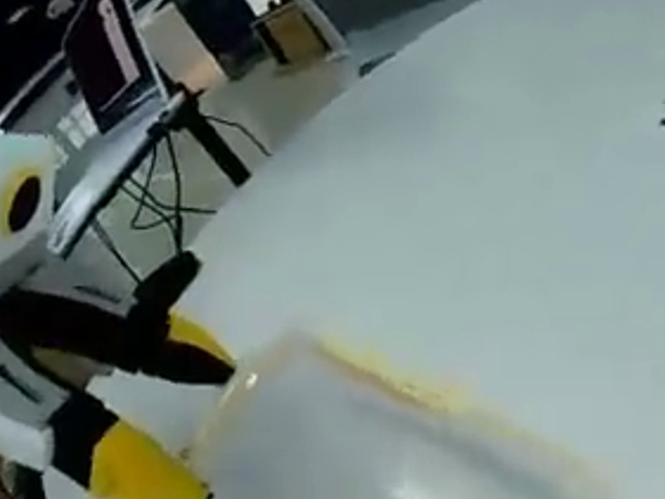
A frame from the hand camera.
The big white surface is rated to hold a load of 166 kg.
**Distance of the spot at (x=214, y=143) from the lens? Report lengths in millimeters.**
885 millimetres.

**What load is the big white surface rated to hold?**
The big white surface is rated to hold 166 kg.

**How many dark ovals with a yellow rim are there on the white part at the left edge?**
Just one

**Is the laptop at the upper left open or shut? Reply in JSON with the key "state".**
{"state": "open"}

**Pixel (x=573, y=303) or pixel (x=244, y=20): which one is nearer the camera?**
Pixel (x=573, y=303).

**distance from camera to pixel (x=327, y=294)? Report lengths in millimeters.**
372 millimetres.

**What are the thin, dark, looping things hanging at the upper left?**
They are cables.

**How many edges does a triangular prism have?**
Nine edges

